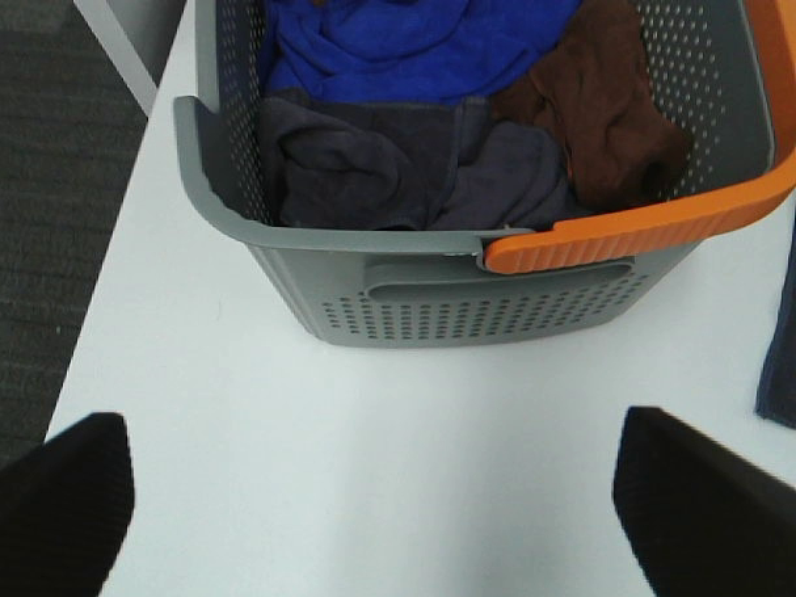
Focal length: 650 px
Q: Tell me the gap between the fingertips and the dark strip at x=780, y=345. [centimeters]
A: Approximately 38.9 centimeters
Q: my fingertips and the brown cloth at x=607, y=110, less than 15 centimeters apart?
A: No
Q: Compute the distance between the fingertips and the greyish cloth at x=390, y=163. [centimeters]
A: Approximately 30.1 centimeters
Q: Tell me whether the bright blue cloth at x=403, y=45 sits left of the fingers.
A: No
